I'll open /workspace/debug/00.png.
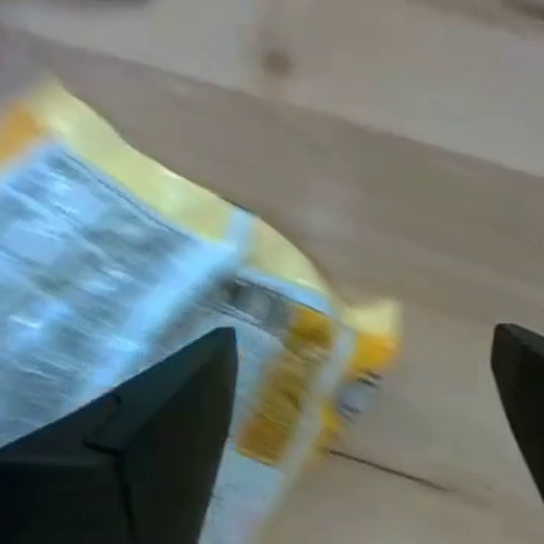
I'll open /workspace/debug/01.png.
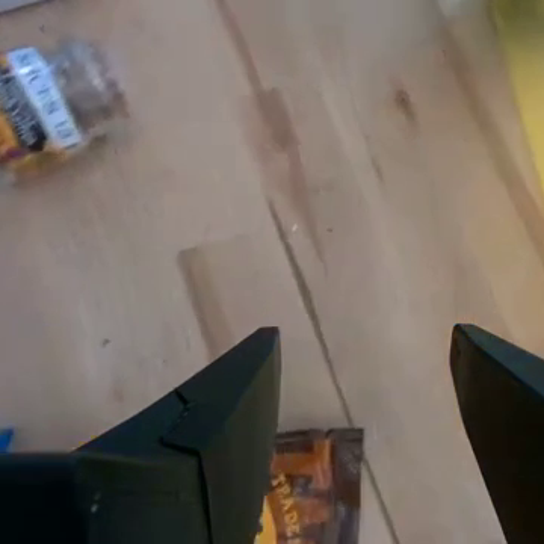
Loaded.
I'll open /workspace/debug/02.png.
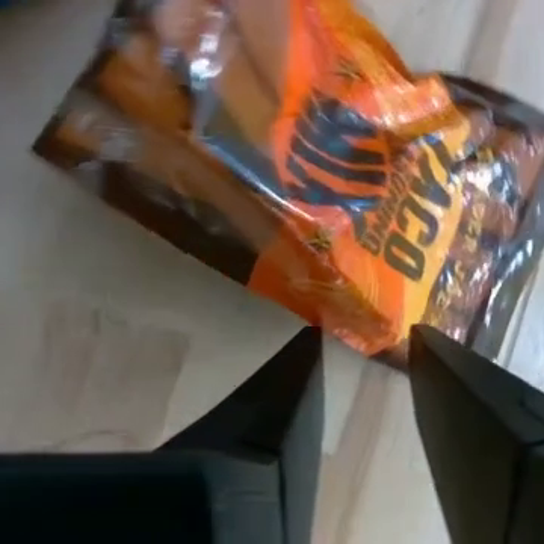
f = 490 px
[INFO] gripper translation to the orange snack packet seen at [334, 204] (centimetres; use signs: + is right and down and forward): (-1.0, -3.4, -0.1)
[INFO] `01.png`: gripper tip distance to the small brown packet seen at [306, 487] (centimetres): 9.7
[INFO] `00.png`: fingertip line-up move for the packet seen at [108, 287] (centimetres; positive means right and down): (-6.3, -1.1)
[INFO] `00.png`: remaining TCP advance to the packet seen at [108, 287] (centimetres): 1.1
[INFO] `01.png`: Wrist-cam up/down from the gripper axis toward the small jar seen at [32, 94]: up
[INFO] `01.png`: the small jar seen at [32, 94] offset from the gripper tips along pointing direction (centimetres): 7.8
